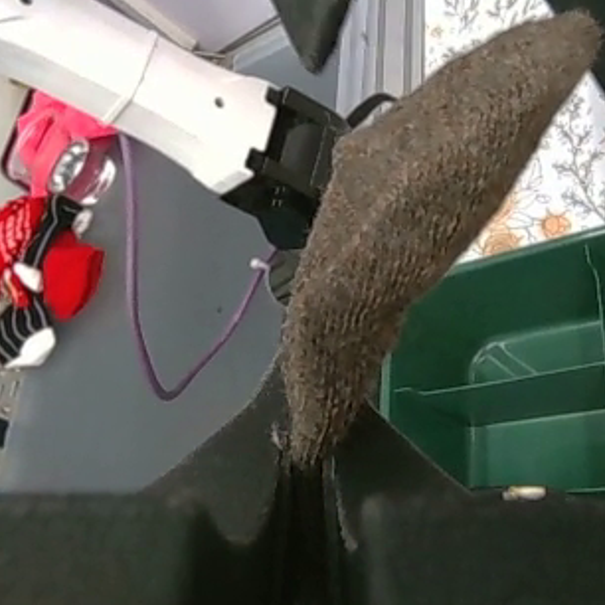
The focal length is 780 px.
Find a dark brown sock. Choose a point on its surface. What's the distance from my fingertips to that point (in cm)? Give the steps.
Where the fingertips would meet: pixel (313, 355), depth ≈ 14.9 cm
Dark brown sock: pixel (420, 206), depth ≈ 7.8 cm
Forward = object depth - fingertip depth = 7.8 - 14.9 = -7.1 cm
Right of the fingertips ≈ 1.1 cm
Down from the fingertips ≈ -2.4 cm
Distance = √(forward² + right² + down²) = √((-7.1)² + 1.1² + (-2.4)²) = 7.6 cm
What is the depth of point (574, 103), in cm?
53.6
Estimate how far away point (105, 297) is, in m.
0.804
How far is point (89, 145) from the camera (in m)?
0.895
